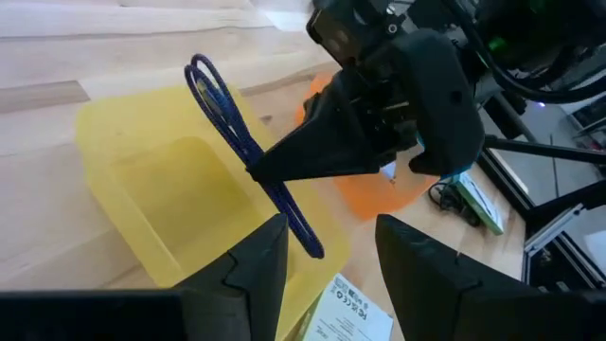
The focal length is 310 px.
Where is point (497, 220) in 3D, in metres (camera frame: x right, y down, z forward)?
(0.340, 0.083, 0.539)

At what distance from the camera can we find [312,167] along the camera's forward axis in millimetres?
168

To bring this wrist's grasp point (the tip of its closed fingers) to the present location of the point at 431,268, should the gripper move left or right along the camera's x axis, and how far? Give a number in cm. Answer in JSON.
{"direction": "right", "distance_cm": 1.8}

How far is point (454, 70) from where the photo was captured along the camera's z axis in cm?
12.5

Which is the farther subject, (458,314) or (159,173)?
(159,173)

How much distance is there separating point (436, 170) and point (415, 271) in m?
0.080

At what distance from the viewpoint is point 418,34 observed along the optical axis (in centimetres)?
12.7

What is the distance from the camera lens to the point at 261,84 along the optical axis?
15.52 inches

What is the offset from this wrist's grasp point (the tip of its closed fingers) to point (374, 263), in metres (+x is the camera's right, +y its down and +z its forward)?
(0.068, 0.084, 0.240)

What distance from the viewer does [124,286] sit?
205 mm

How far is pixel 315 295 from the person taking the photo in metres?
0.212

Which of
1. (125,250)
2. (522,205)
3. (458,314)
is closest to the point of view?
(458,314)

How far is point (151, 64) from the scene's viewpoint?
30.3 centimetres

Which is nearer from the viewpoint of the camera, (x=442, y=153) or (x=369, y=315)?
(x=442, y=153)

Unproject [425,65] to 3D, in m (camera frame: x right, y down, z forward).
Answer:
(0.050, -0.045, 0.128)

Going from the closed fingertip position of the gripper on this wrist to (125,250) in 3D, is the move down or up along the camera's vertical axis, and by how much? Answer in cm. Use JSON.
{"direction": "down", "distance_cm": 3.6}

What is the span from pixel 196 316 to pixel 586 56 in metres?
0.211

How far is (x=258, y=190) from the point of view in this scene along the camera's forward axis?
0.300 m

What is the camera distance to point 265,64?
41.9 cm

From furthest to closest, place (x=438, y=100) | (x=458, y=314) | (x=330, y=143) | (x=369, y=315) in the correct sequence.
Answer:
(x=369, y=315)
(x=330, y=143)
(x=438, y=100)
(x=458, y=314)

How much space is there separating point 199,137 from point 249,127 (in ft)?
0.199

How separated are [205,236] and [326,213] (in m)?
0.101

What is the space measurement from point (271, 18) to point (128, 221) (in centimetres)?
41.0

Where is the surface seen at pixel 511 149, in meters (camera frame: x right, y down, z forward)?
(0.447, -0.053, 0.660)

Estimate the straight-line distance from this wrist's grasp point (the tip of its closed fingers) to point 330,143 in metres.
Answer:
0.066

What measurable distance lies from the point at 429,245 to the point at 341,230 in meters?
0.180

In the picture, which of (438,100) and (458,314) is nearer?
(458,314)
